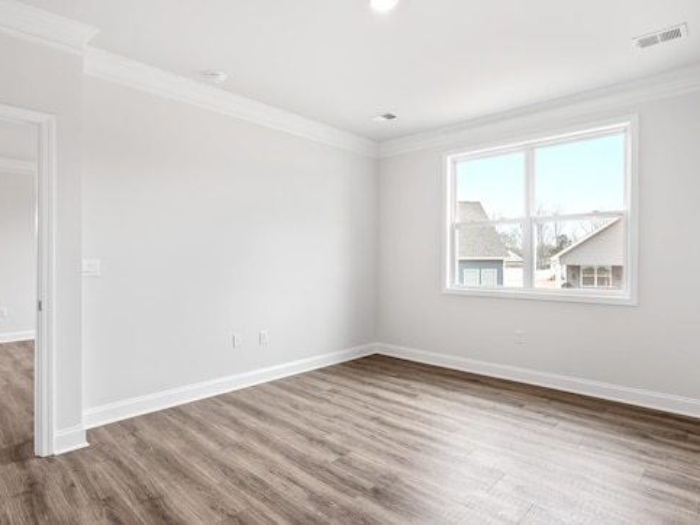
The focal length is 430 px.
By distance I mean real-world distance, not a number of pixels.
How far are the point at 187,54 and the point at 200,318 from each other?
7.01 ft

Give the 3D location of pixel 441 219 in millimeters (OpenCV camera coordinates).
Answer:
(1078, -500, 4943)

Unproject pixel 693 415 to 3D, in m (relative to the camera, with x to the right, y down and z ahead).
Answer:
(2.69, 1.20, 3.14)

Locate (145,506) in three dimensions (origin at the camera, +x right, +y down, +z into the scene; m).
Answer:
(-1.02, 1.23, 2.26)

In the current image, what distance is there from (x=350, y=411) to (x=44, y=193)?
2.61 meters

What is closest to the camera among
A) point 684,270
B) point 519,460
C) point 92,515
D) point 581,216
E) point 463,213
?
point 92,515

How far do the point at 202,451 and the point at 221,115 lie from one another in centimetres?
284

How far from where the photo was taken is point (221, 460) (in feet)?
8.98

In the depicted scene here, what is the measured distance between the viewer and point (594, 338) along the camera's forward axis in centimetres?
370

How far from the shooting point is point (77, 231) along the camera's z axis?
2.98 metres

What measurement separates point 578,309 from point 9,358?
21.9 ft

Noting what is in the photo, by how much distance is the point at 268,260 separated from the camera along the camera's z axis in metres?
4.48

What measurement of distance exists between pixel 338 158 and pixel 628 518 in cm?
430

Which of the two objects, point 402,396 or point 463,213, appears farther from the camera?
point 463,213

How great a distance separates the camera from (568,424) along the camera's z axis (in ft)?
10.2

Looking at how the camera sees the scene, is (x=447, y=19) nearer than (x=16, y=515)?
No

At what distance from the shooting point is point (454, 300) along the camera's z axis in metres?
4.81

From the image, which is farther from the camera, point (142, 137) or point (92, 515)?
point (142, 137)

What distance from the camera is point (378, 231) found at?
18.5 feet

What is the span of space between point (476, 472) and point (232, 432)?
1716 millimetres

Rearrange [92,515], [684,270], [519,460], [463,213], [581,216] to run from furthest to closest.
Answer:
[463,213] → [581,216] → [684,270] → [519,460] → [92,515]

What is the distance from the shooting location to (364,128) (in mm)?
4976

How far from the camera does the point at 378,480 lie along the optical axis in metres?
2.42
